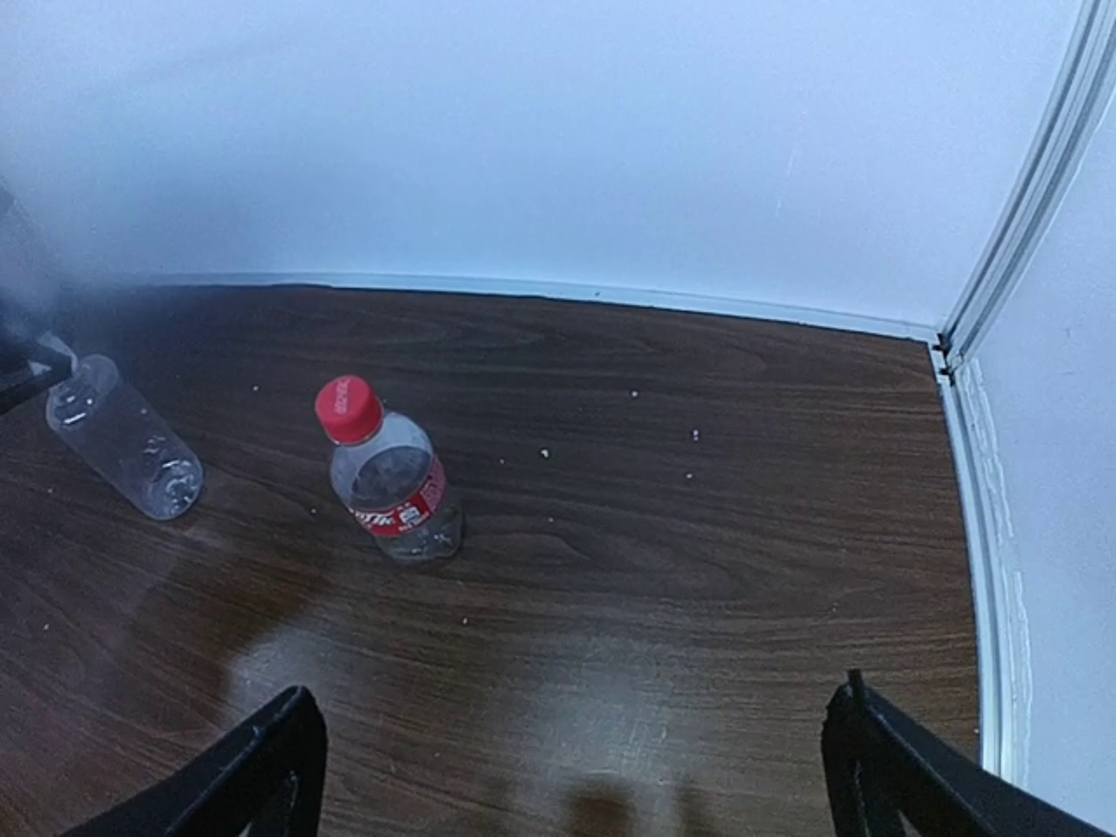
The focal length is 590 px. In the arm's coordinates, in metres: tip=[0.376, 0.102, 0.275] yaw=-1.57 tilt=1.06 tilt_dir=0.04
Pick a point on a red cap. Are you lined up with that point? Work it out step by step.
Red cap: at (351, 410)
Going straight down, the gripper lands at: (606, 780)
Error right in the picture: about -0.111 m
Error up in the picture: about 0.152 m
Picture right, in the arm's axes = (cos(yaw), sin(yaw)) = (cos(-1.57), sin(-1.57)) = (0.001, -1.000)
Picture up, in the arm's axes = (-sin(yaw), cos(yaw)) = (1.000, 0.001)
Move = error right * picture right + error up * picture up = -0.111 * (0.001, -1.000) + 0.152 * (1.000, 0.001) = (0.152, 0.111) m
New position = tip + move = (0.376, 0.102) + (0.152, 0.111) = (0.528, 0.213) m
Distance to move = sqrt(0.152^2 + 0.111^2) = 0.188 m
Lined up (within 0.02 m)? 0.188 >= 0.02, so no
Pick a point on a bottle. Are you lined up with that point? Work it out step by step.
Bottle: at (95, 410)
Going straight down, the gripper lands at: (606, 780)
Error right in the picture: about -0.334 m
Error up in the picture: about 0.183 m
Picture right, in the arm's axes = (cos(yaw), sin(yaw)) = (cos(-1.57), sin(-1.57)) = (0.001, -1.000)
Picture up, in the arm's axes = (-sin(yaw), cos(yaw)) = (1.000, 0.001)
Move = error right * picture right + error up * picture up = -0.334 * (0.001, -1.000) + 0.183 * (1.000, 0.001) = (0.183, 0.334) m
New position = tip + move = (0.376, 0.102) + (0.183, 0.334) = (0.559, 0.436) m
Distance to move = sqrt(0.183^2 + 0.334^2) = 0.381 m
Lined up (within 0.02 m)? 0.381 >= 0.02, so no
